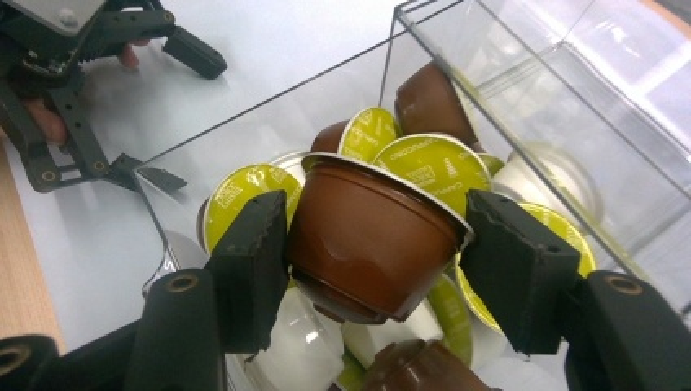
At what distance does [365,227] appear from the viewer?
7.5 cm

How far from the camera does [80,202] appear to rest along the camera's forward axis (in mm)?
233

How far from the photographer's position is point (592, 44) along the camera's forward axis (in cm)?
29.3

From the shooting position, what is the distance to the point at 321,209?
0.079m

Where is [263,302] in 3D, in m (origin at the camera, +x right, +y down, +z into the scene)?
(-0.016, 0.022, 0.072)

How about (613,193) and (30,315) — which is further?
(613,193)

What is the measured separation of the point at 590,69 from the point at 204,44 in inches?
11.84

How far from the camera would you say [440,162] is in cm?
14.4

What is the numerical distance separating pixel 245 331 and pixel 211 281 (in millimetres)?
13

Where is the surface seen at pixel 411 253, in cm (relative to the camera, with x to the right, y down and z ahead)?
(1.4, 1.2, 7.5)

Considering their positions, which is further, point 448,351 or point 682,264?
point 682,264

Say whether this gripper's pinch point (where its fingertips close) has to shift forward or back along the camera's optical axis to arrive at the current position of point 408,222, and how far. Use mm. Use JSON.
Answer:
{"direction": "back", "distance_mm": 37}

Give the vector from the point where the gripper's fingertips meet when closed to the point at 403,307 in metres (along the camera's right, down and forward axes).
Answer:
(0.004, 0.016, -0.035)

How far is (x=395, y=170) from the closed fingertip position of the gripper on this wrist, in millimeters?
46

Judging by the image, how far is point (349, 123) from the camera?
0.153 metres

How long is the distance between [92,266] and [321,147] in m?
0.169

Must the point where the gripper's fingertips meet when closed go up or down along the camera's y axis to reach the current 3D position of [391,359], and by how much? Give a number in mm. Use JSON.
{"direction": "down", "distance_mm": 48}

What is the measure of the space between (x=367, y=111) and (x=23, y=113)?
0.561 feet

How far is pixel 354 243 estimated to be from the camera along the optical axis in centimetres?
7.4

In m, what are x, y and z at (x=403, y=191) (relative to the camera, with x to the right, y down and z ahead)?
(0.013, -0.001, 0.076)

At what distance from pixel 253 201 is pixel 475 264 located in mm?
59

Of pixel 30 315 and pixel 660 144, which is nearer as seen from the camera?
pixel 30 315

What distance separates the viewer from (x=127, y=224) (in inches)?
8.96

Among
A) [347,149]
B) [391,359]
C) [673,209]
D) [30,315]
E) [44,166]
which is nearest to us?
[391,359]

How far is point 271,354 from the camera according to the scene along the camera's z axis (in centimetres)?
12.2

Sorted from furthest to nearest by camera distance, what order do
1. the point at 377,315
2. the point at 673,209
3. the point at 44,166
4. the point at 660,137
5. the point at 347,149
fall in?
the point at 660,137 → the point at 673,209 → the point at 44,166 → the point at 347,149 → the point at 377,315

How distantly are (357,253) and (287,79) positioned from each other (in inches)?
9.08
